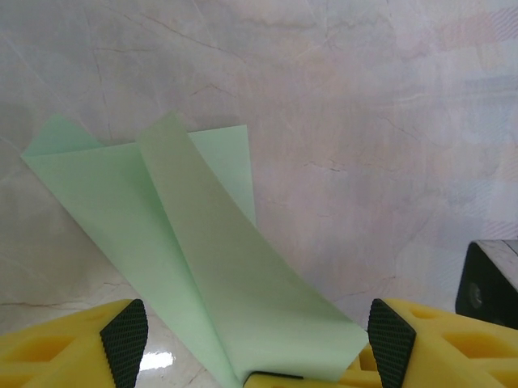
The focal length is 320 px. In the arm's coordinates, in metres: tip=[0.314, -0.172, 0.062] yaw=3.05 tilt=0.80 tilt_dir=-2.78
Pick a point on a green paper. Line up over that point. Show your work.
Green paper: pixel (322, 345)
Where the gripper would land: (177, 272)
Error right in the picture ≈ 0.038 m
Error up in the picture ≈ -0.029 m
Picture right, in the arm's axes = (cos(yaw), sin(yaw)) = (cos(3.05), sin(3.05)) = (-0.996, 0.091)
Picture up, in the arm's axes = (-sin(yaw), cos(yaw)) = (-0.091, -0.996)
Move = error right · picture right + error up · picture up = 0.038 · (-0.996, 0.091) + (-0.029) · (-0.091, -0.996) = (-0.035, 0.032) m
New position = tip + move = (0.314, -0.172) + (-0.035, 0.032) = (0.279, -0.140) m
Distance to move = √((-0.035)² + 0.032²) = 0.047 m
Lined up before moving (within 0.02 m)? 0.047 ≥ 0.02, so no
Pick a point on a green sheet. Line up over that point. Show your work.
Green sheet: pixel (247, 315)
Where the gripper would land: (177, 272)
Error right in the picture ≈ 0.020 m
Error up in the picture ≈ -0.018 m
Picture right, in the arm's axes = (cos(yaw), sin(yaw)) = (cos(3.05), sin(3.05)) = (-0.996, 0.091)
Picture up, in the arm's axes = (-sin(yaw), cos(yaw)) = (-0.091, -0.996)
Move = error right · picture right + error up · picture up = 0.020 · (-0.996, 0.091) + (-0.018) · (-0.091, -0.996) = (-0.018, 0.020) m
New position = tip + move = (0.314, -0.172) + (-0.018, 0.020) = (0.296, -0.152) m
Distance to move = √((-0.018)² + 0.020²) = 0.027 m
Lined up before moving (within 0.02 m)? 0.027 ≥ 0.02, so no
